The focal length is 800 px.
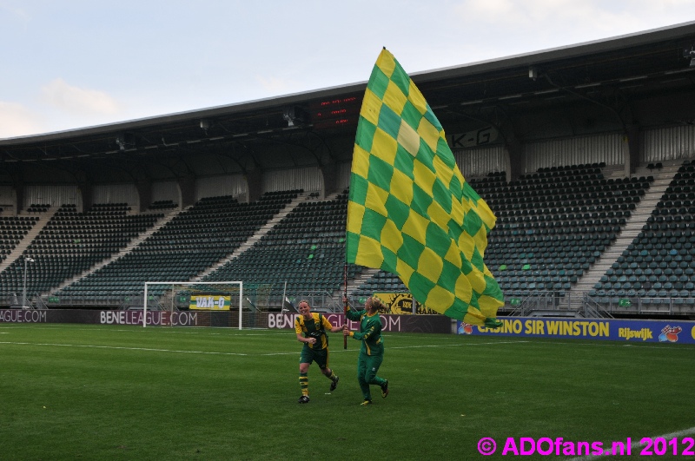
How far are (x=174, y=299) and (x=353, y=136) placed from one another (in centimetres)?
1599

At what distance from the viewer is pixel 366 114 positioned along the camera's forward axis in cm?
1145

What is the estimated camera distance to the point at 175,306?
143 ft

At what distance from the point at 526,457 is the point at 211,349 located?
55.0 ft

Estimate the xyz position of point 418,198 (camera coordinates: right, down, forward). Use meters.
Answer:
(1.05, -0.48, 11.89)

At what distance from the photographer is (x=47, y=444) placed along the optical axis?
29.8 feet

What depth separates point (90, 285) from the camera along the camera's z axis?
51.4m

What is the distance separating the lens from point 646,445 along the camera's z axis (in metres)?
9.05

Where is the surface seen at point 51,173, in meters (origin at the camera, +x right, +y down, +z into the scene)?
(-23.11, -4.48, 62.56)

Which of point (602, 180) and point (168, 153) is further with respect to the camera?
point (168, 153)

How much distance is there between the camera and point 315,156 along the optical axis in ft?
170

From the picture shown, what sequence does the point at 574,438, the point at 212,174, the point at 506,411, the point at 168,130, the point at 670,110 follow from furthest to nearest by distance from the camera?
the point at 212,174
the point at 168,130
the point at 670,110
the point at 506,411
the point at 574,438

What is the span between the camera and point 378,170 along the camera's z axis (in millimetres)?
11523

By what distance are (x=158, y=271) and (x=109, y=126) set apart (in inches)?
375

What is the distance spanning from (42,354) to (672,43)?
87.6 ft

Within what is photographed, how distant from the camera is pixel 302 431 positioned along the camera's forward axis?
10023 mm

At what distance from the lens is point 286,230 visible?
50.9 meters

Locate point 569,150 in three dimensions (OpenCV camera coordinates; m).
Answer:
(12.32, -4.44, 44.47)

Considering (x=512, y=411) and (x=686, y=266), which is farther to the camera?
(x=686, y=266)

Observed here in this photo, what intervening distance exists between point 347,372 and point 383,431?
24.2 ft

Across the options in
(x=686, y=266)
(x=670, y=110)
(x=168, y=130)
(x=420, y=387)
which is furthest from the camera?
(x=168, y=130)

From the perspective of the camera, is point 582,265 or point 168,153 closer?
point 582,265

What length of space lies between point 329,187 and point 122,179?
60.9 ft
